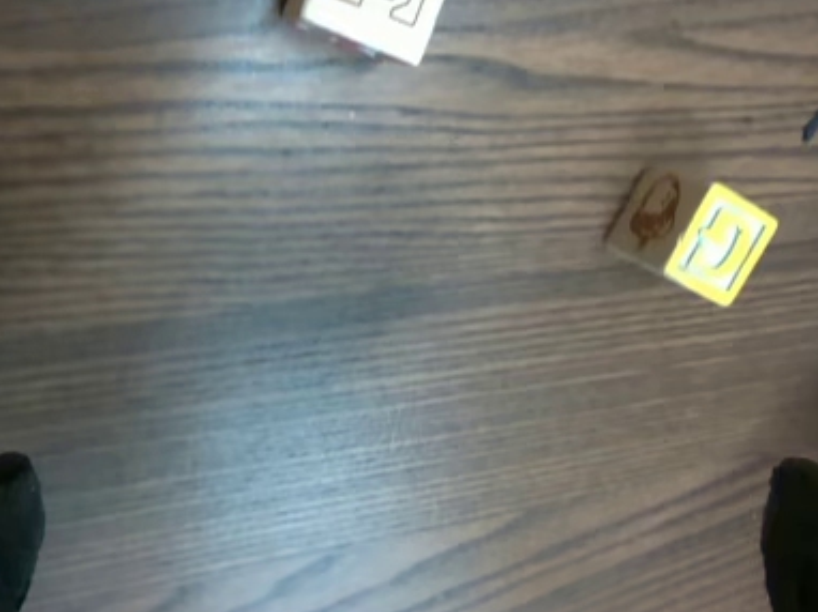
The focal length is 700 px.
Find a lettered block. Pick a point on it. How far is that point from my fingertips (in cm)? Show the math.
Where the fingertips would meet: at (384, 493), depth ~ 9.5 cm
Lettered block: at (692, 232), depth ~ 19.7 cm
Ahead = object depth - fingertip depth = 19.7 - 9.5 = 10.2 cm
Right of the fingertips ~ 8.6 cm
Down from the fingertips ~ -3.8 cm
Straight-line distance = sqrt(ahead**2 + right**2 + down**2) = sqrt(10.2**2 + 8.6**2 + (-3.8)**2) = 13.9 cm
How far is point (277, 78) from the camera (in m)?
0.182
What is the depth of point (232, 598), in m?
0.225
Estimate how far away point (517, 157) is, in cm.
20.9
